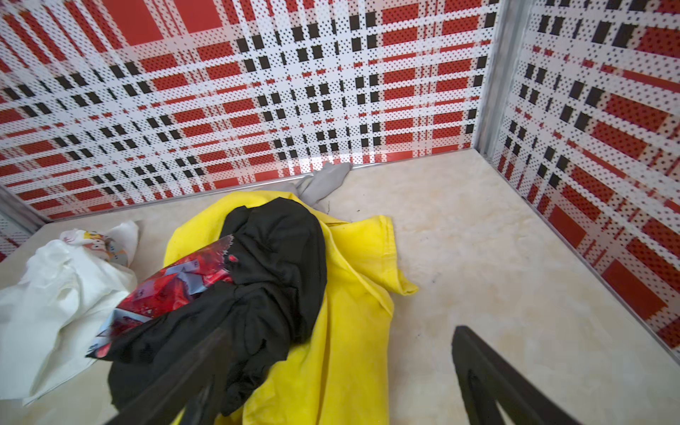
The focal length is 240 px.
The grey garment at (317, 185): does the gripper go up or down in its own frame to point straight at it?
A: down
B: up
A

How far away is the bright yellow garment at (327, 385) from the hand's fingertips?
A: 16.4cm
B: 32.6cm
A

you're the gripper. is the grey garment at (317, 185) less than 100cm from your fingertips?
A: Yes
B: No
A

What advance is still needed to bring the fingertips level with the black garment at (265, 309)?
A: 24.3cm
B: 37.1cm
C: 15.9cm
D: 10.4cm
D

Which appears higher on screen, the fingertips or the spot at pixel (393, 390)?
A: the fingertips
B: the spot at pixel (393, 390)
A

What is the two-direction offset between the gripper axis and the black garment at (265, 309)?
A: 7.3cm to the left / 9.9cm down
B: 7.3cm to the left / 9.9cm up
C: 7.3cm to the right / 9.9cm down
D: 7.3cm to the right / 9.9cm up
A

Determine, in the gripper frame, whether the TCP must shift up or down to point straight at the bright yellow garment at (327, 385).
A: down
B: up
A

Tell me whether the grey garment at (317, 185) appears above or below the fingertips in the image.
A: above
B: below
A

